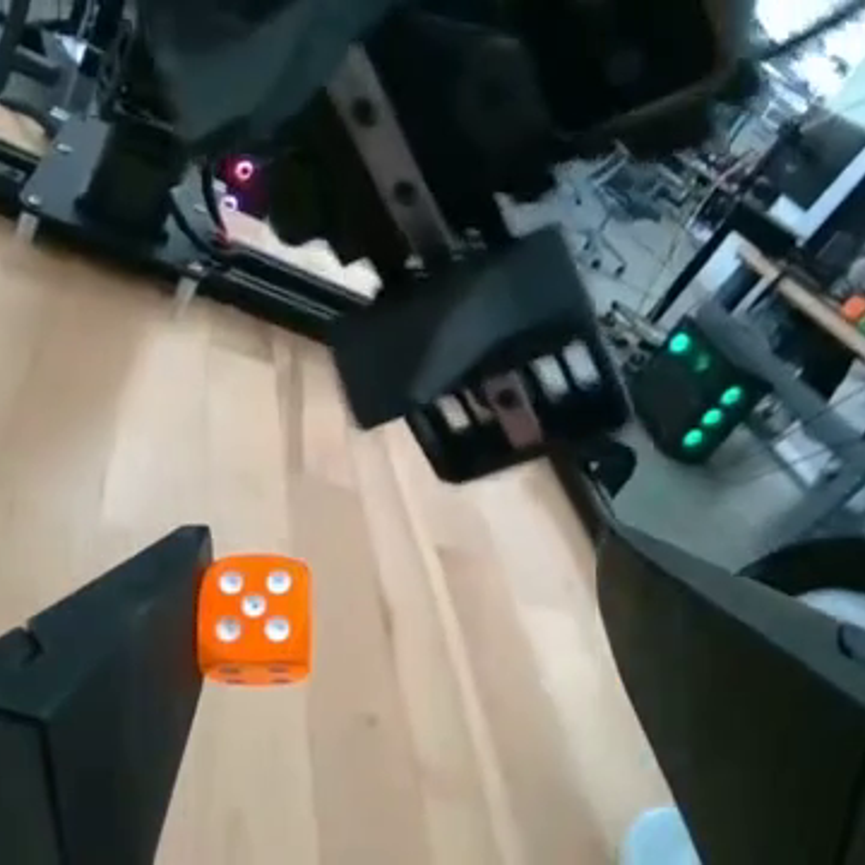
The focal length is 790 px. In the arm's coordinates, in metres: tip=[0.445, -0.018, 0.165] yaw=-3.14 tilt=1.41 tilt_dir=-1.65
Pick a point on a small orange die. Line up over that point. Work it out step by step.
Small orange die: at (253, 601)
Where the gripper would land: below the image
Offset right in the image ~ -0.021 m
Offset up in the image ~ -0.012 m (measured in the arm's xy plane; from this camera angle, the point appears above the landing spot)
Image right, in the arm's axes = (cos(yaw), sin(yaw)) = (cos(-3.14), sin(-3.14)) = (-1.000, -0.002)
Image up, in the arm's axes = (-sin(yaw), cos(yaw)) = (0.002, -1.000)
Move = offset right * image right + offset up * image up = -0.021 * (-1.000, -0.002) + (-0.012) * (0.002, -1.000) = (0.021, 0.012) m
New position = tip + move = (0.445, -0.018) + (0.021, 0.012) = (0.466, -0.006) m
Length of the move = sqrt(0.021**2 + 0.012**2) = 0.024 m
Lined up already (within 0.02 m)? 0.024 >= 0.02, so no
